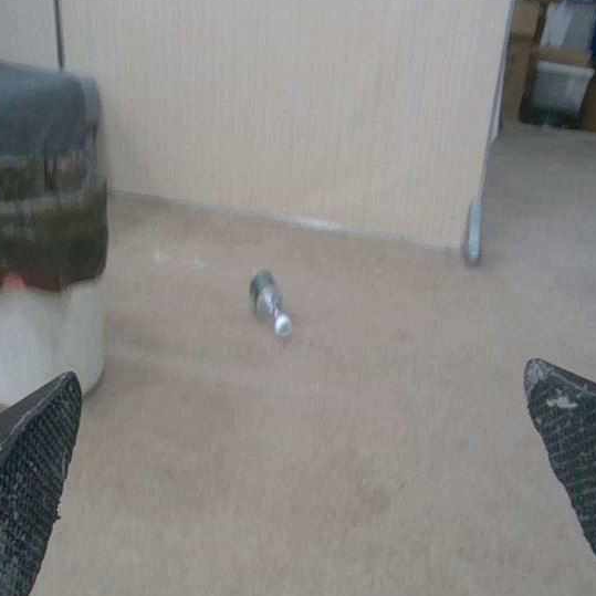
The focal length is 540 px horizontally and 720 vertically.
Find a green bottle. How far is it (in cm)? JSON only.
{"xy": [271, 304], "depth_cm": 104.2}
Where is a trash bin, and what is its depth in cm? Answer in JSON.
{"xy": [25, 278], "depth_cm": 69.9}
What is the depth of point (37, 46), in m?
1.605
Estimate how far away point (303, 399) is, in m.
0.860
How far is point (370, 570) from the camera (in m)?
0.595
